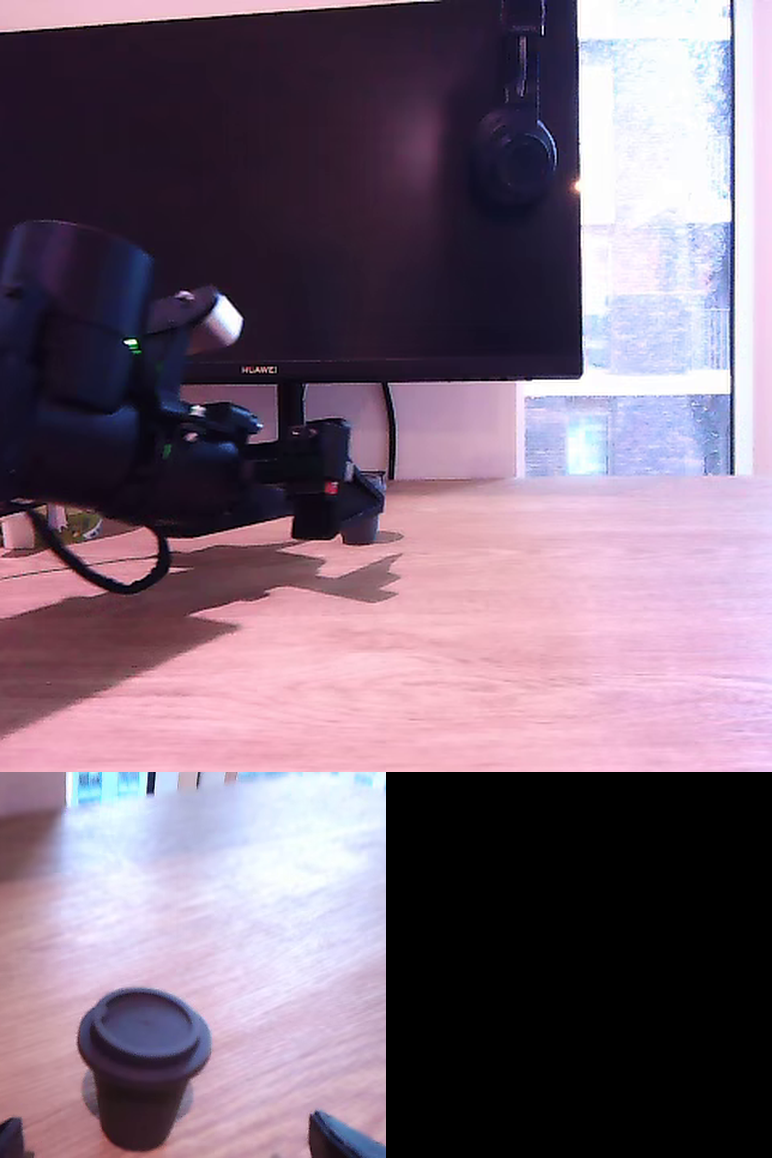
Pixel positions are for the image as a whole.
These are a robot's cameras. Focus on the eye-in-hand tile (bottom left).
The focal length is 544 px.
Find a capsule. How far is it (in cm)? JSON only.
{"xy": [144, 1067], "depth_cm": 13.7}
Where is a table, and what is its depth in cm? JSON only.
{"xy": [331, 924], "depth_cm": 29.4}
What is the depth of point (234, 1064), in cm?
19.8
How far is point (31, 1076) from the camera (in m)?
0.185
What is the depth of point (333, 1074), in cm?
19.7
